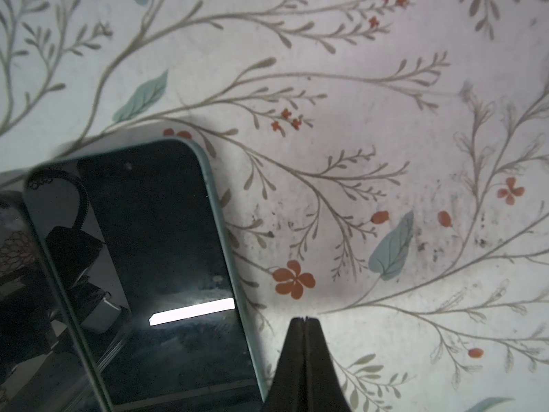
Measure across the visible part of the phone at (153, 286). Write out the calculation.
Actual size ≈ 7.2 cm
Edges: (71, 309), (234, 264)
Size in the image = √((234 − 71)² + (309 − 264)²) = 169 px
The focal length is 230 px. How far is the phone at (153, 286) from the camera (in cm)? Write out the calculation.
Distance = focal length × actual size ÷ size in the image = 230 × 7.2 ÷ 169 = 9.8 cm
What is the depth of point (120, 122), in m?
0.096
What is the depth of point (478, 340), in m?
0.120
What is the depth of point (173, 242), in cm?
9.5
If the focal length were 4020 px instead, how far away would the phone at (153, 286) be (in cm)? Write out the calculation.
Distance = focal length × actual size ÷ size in the image = 4020 × 7.2 ÷ 169 = 171.3 cm
